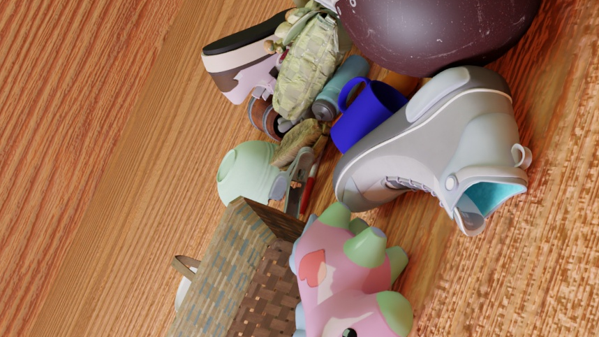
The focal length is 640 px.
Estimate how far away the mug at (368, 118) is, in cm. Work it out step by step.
Endpoints: (334, 145), (400, 92)
Actual span ≈ 10.8 cm
Apparent span = sqrt((400 - 334)^2 + (145 - 92)^2) = 85 px
Depth = focal length * actual span / apparent span = 640 * 10.8 / 85 = 81.3 cm
